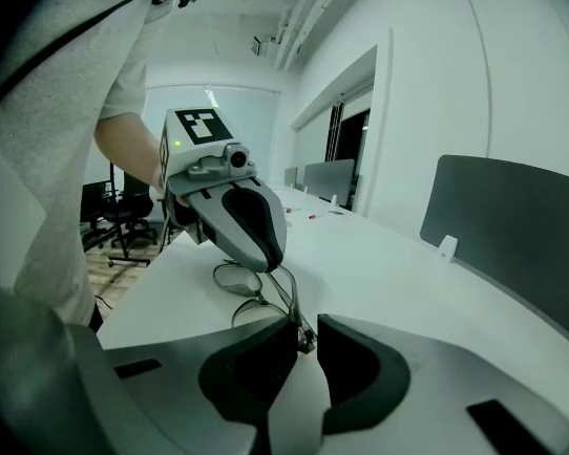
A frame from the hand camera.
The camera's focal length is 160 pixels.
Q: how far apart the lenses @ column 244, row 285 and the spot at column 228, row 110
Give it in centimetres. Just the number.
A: 316.1
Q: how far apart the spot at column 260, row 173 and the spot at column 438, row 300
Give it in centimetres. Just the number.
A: 294.2
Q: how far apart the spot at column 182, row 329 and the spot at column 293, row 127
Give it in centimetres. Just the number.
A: 305.9
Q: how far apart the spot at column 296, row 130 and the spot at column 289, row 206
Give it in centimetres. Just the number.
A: 253.2
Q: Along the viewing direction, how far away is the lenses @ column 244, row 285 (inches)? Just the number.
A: 7.0
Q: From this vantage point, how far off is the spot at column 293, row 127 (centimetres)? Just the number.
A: 254.3
